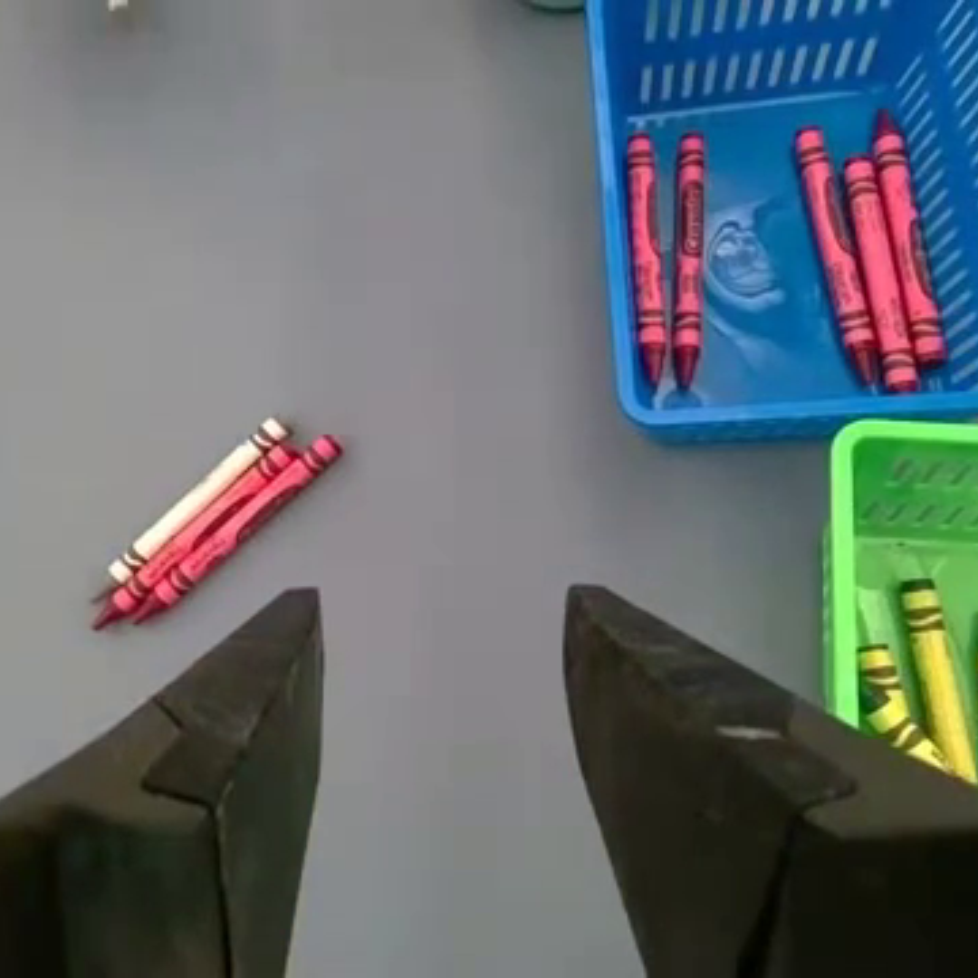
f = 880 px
> Compute the distance from the fingertips to the green tray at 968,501. [centimeters] Roughly is fine.
20 centimetres
> gripper pushed 10 centimetres where it points... still short of the pink crayon at 224,541?
yep
> How far ahead of the fingertips is the yellow crayon at 925,620, measured along the gripper's pointing direction in centimeters? Roughly is fine.
12 centimetres
> What's the lateral misalignment of the yellow crayon at 925,620 relative to the jaws in centimeters? Roughly is fine.
right by 15 centimetres
> Does the end effector need a leftward or rightward shift to align with the pink crayon at 224,541?
left
